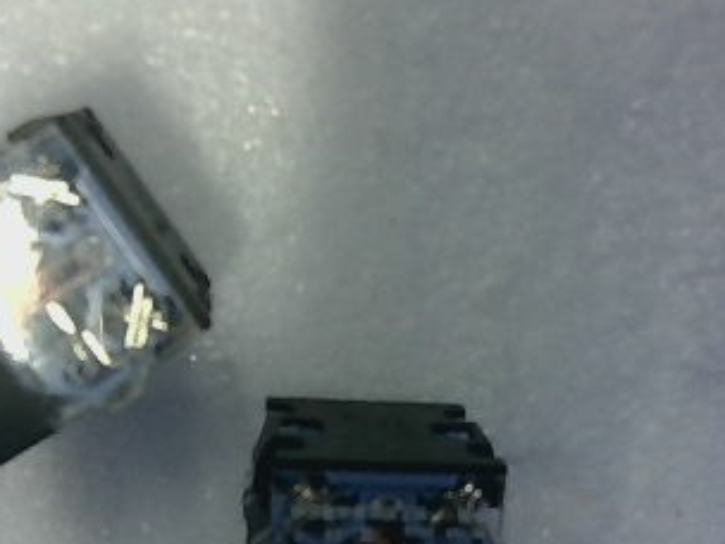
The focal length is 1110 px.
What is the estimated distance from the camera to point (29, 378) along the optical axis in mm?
142

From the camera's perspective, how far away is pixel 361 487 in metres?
0.15

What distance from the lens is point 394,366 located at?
6.93 inches

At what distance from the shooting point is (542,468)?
7.19 inches

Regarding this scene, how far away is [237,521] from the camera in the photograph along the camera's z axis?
17.8 cm

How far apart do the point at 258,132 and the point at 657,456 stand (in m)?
0.08

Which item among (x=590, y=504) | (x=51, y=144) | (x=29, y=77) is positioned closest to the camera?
(x=51, y=144)

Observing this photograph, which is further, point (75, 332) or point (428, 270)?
point (428, 270)

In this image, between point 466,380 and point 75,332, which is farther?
point 466,380

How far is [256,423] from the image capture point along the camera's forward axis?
0.17 metres

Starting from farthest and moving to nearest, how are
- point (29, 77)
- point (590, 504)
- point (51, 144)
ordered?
1. point (590, 504)
2. point (29, 77)
3. point (51, 144)

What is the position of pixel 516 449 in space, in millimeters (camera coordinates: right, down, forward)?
(25, 29, 181)

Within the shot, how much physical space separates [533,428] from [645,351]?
0.071ft

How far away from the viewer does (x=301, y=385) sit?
0.574 ft

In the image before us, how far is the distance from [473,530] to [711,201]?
65 millimetres

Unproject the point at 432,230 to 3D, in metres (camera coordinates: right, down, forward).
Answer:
(0.011, -0.006, 0.172)

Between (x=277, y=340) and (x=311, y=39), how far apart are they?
4.6 centimetres

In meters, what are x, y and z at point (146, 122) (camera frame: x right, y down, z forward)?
(-0.032, -0.022, 0.164)

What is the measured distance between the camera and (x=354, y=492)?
0.15 metres

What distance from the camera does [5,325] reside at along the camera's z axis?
140 millimetres

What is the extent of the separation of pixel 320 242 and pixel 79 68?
1.73 inches
